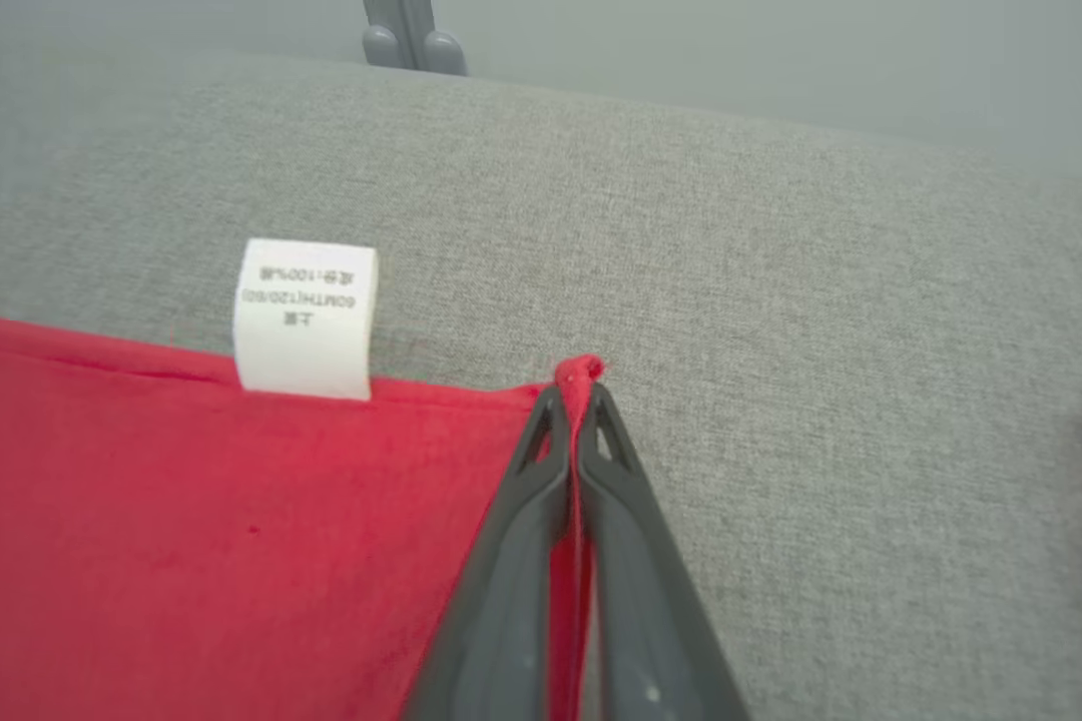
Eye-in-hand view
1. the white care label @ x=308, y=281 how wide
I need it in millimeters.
28 millimeters
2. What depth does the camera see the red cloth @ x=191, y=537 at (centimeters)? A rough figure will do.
11 centimeters
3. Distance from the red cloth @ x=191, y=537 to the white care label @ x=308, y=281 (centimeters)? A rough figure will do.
6 centimeters
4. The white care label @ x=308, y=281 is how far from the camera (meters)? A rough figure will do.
0.10 meters
